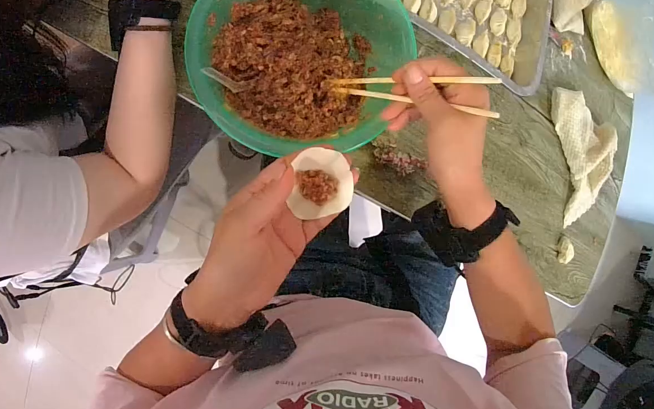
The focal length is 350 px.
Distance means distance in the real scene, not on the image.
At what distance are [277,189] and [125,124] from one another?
0.21 m

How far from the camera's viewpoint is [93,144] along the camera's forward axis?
0.45 metres

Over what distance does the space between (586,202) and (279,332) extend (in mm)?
537

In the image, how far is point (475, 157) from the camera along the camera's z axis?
0.844ft

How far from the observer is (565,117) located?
42.7cm

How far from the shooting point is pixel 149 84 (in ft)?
1.01

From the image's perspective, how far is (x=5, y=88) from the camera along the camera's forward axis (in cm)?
34.5

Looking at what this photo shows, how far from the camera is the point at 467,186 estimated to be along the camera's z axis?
0.873ft

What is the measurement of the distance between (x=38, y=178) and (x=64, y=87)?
0.28 metres

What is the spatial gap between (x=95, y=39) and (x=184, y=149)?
0.814 ft

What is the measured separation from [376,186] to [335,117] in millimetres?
100

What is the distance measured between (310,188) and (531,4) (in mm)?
502

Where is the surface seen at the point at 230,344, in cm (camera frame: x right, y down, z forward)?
(-7.6, 11.9, 26.3)

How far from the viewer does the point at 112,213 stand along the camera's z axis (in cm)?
29.6

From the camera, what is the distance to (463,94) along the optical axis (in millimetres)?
247

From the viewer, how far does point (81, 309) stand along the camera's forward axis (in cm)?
99.6

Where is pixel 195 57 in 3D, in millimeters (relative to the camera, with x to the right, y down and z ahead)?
(-129, -143, 299)

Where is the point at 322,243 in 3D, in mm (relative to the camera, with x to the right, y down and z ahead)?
(-7, 66, 582)
